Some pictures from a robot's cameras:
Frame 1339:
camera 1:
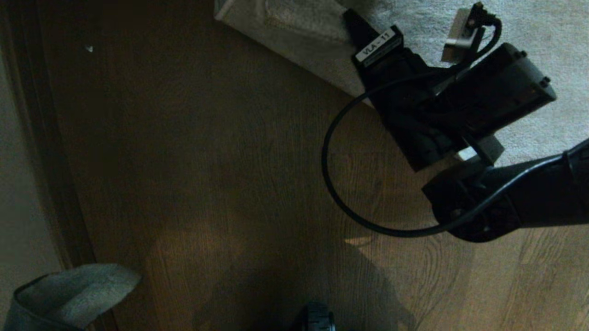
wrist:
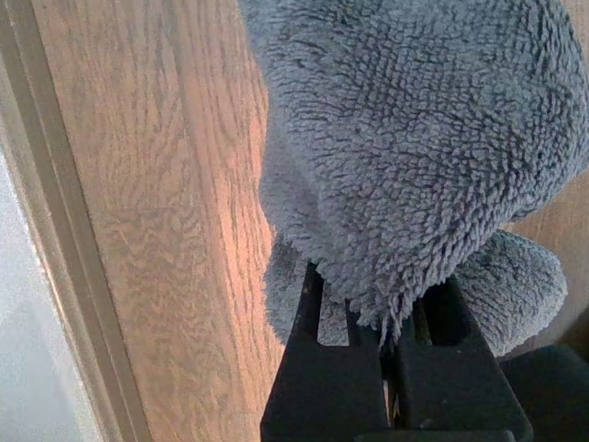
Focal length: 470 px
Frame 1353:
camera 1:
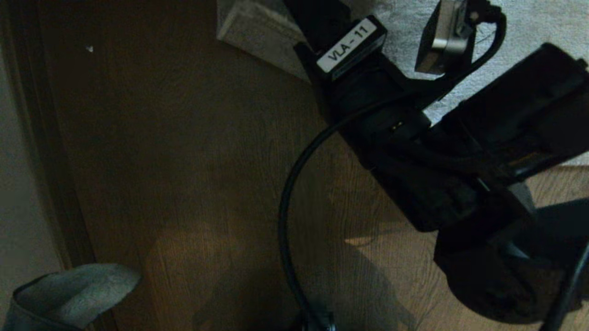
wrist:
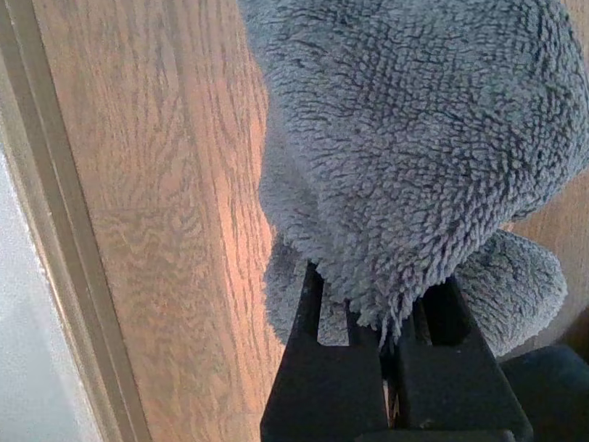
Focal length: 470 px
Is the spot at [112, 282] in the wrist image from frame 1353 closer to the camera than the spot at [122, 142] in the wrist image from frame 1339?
No
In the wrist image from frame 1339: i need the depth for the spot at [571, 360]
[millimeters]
459
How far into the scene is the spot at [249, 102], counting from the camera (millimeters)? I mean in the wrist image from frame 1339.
467
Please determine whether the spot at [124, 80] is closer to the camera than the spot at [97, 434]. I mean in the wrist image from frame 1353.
Yes
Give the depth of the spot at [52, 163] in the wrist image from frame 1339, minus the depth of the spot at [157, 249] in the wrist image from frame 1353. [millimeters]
-75
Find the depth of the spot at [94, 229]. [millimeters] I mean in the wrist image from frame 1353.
544
